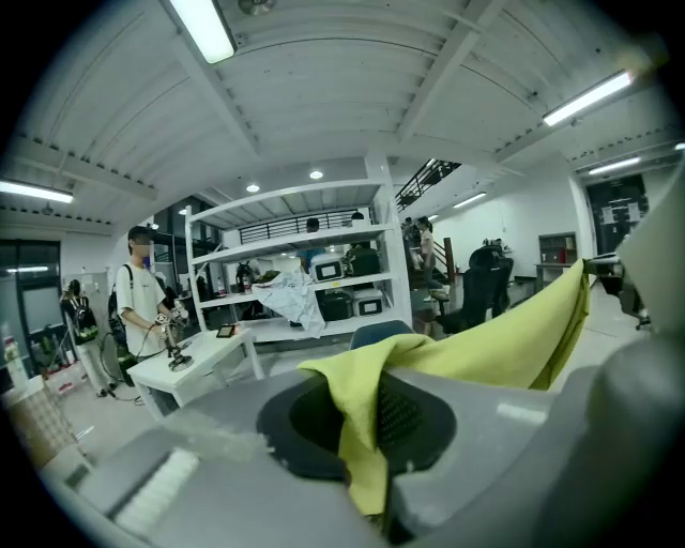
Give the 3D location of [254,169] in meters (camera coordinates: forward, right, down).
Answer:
(1.620, -1.168, -1.374)

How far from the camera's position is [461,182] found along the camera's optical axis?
309.7 centimetres

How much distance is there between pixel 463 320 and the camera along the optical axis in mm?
1182

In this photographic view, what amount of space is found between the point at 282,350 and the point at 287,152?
8.171 ft

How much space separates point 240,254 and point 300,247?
58.4 cm

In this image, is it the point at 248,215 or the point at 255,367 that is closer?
the point at 255,367

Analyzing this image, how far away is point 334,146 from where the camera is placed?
165.7 centimetres

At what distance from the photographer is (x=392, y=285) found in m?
1.739

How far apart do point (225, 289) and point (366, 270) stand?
154.9 centimetres

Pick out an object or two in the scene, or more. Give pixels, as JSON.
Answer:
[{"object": "cloth", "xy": [503, 344]}]

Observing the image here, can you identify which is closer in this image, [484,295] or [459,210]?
[484,295]

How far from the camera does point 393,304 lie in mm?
1783

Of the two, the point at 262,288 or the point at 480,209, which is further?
the point at 480,209

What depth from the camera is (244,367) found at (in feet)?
4.999

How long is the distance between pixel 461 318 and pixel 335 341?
146.6cm

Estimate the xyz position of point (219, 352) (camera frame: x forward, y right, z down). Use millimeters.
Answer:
(792, -788, 449)

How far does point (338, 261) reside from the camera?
144.9 centimetres

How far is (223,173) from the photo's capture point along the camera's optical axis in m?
1.559
